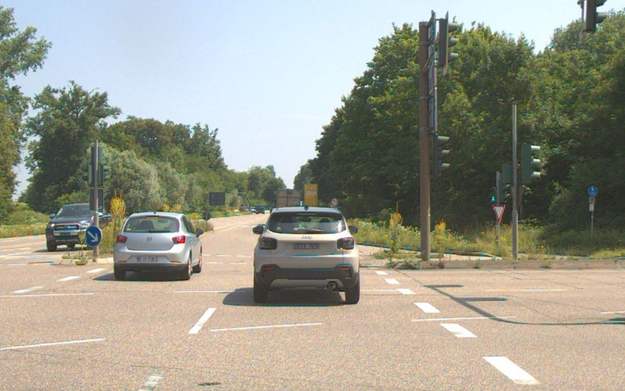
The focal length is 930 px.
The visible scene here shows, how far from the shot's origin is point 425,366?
8999 millimetres

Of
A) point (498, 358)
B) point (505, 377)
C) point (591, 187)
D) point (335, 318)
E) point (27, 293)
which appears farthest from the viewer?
point (591, 187)

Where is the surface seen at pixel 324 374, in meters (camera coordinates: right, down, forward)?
(0.11, 1.58, 8.57)

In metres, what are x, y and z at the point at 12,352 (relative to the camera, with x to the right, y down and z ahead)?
(-3.17, 1.59, 9.85)

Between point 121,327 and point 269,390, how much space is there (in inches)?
183

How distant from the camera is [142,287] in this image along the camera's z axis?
18.4 meters

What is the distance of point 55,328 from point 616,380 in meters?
7.01

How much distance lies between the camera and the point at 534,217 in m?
50.5

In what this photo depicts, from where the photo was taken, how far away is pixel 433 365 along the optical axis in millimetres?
9155

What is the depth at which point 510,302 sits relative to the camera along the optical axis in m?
15.5

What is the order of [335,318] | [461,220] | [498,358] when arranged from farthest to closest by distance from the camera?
[461,220] > [335,318] > [498,358]

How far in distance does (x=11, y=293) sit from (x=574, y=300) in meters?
9.97

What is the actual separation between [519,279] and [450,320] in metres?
8.70

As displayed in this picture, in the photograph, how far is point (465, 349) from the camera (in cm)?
1013

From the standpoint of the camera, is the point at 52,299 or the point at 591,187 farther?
the point at 591,187

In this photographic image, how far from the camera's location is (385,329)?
11841 millimetres

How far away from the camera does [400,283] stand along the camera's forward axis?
2008 centimetres

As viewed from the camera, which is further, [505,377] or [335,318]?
[335,318]

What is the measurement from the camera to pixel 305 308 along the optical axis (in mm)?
14463

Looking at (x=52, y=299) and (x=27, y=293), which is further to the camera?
(x=27, y=293)

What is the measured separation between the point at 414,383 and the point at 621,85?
3855 cm

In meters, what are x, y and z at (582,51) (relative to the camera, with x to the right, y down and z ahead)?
(18.91, -9.65, 65.33)

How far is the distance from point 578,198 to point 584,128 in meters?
12.7
